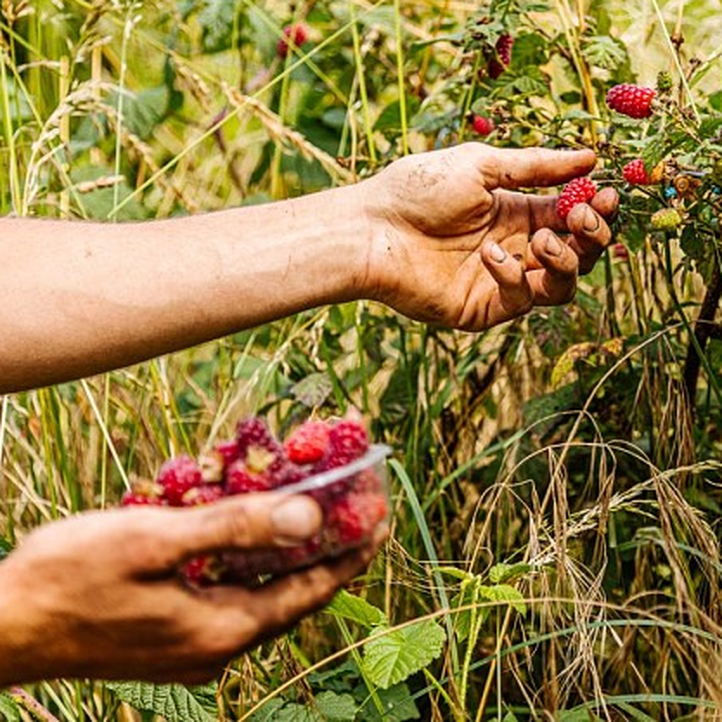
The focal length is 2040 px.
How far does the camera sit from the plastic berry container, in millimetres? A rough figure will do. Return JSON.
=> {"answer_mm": 890}
